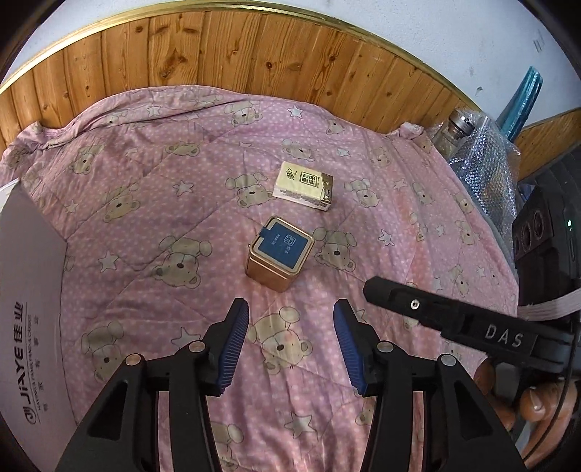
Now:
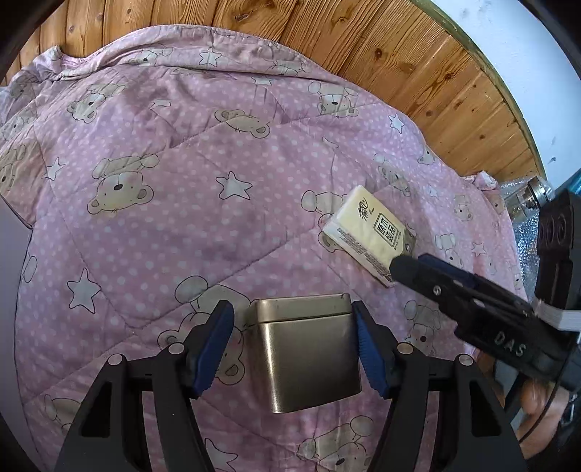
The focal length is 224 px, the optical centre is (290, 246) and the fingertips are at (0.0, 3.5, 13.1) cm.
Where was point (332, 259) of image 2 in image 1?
[247, 211]
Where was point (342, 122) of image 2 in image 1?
[252, 126]
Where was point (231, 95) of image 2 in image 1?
[173, 133]
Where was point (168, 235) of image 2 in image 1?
[151, 220]
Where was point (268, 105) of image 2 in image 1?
[198, 133]
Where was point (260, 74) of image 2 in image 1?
[190, 112]
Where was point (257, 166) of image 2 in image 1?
[196, 173]
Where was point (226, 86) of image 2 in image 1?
[169, 128]
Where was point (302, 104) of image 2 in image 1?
[220, 124]
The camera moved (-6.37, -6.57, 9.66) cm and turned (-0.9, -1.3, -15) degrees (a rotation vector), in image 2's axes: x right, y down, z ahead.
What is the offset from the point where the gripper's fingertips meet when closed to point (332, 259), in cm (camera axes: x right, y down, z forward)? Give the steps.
Match in image 1: (247, 211)
Lens distortion: small
With the camera's turn undone = (247, 211) rotated by (0.9, 1.3, 15) degrees = (263, 198)
Shift in x = 263 - 332 = -69 px
Pixels from centre = 263 - 290 = -27 px
Depth = (focal length × move right - pixels from centre × move ahead) / shift = (224 × (-6.37) - (-27) × 9.66) / (-69) = (-1426.88 - (-260.82)) / (-69) = -1166.06 / (-69) = 16.9 cm
Right of the camera = (x - centre x) × depth / focal length = (332 - 290) × 16.9 / 224 = 3.2 cm
Down from the camera = (y - centre y) × depth / focal length = (259 - 246) × 16.9 / 224 = 1.0 cm
Offset = (right, down, depth) - fingertips = (3.2, 1.0, 16.9) - (0.0, 3.5, 13.1) = (3.2, -2.5, 3.8) cm
Between the fingers? no
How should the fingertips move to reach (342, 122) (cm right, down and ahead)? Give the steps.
Match in image 1: (252, 126)
Lens distortion: too large to triangulate
Depth ≈ 22.9 cm
Right of the camera ≈ 6.1 cm
Down from the camera ≈ -14.5 cm
Offset = (right, down, depth) - fingertips = (6.1, -14.5, 22.9) - (0.0, 3.5, 13.1) = (6.1, -18.0, 9.8) cm
Between the fingers? no
